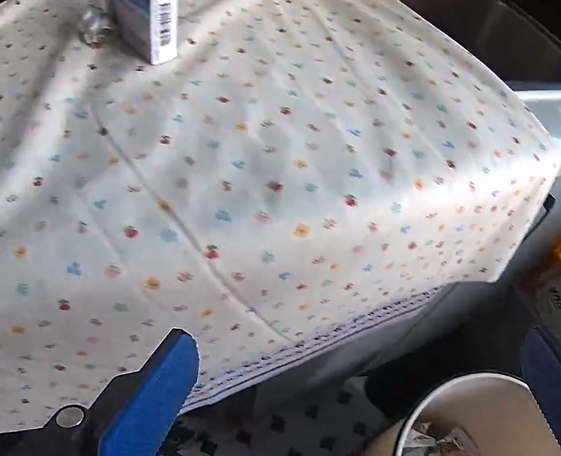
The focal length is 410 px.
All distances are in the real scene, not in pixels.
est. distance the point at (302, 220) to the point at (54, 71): 23.5 cm.
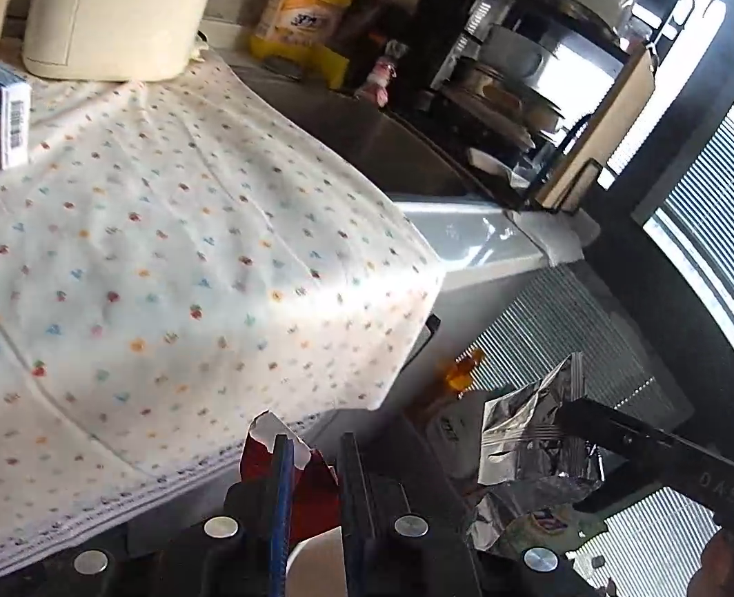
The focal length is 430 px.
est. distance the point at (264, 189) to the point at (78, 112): 19.2 cm.
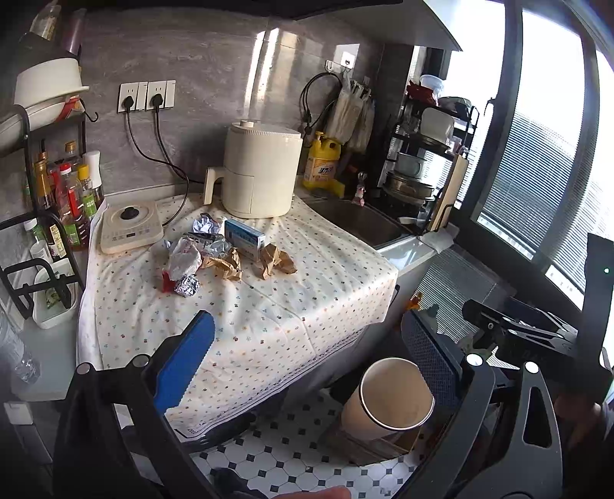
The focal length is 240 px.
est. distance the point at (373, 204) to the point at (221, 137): 65.7 cm.
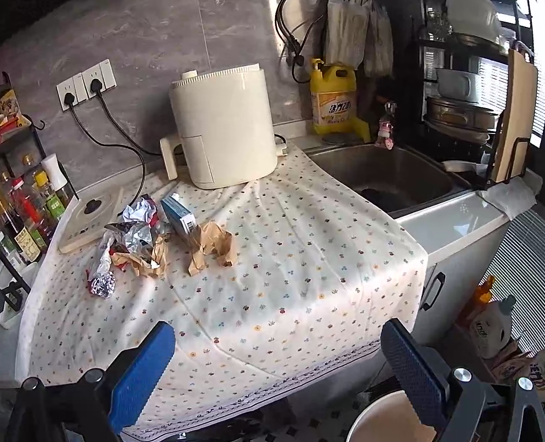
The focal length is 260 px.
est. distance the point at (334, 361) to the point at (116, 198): 63.3 cm.
